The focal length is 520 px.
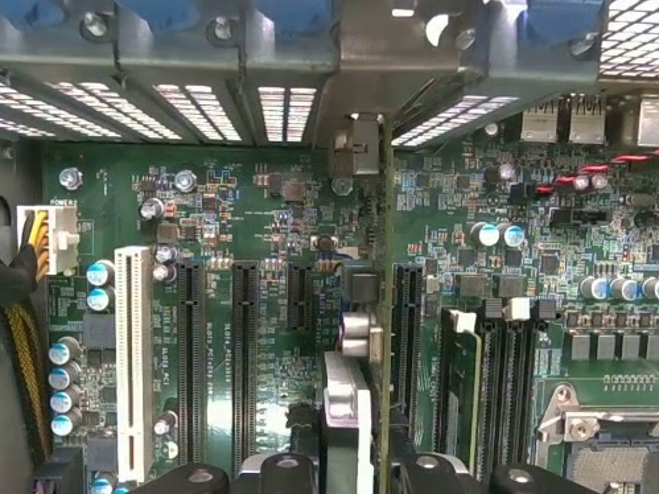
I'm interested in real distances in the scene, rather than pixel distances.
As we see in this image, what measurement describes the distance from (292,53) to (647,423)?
213 mm

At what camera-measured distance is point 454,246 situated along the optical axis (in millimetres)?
203

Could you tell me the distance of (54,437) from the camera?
193 millimetres

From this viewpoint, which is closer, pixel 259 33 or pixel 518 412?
pixel 259 33

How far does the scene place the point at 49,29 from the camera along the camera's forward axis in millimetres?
82

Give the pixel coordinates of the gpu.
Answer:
(381,373)

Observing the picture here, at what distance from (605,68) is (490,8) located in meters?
0.089

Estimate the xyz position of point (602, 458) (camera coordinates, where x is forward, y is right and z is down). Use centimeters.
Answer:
(21.2, 11.2, 8.7)

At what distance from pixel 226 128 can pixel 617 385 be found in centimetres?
18.3

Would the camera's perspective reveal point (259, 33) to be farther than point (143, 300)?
No

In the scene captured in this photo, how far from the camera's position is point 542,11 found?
0.264ft

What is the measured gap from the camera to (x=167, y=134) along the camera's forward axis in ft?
0.550

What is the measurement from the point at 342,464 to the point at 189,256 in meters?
0.099

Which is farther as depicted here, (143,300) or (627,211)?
(627,211)

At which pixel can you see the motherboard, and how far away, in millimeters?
(239,219), 195 millimeters

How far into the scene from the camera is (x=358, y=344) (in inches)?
6.14

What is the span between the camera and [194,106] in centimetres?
12.2

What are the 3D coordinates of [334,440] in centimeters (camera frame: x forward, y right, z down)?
(12.9, 0.1, 4.9)

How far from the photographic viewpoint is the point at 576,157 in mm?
204
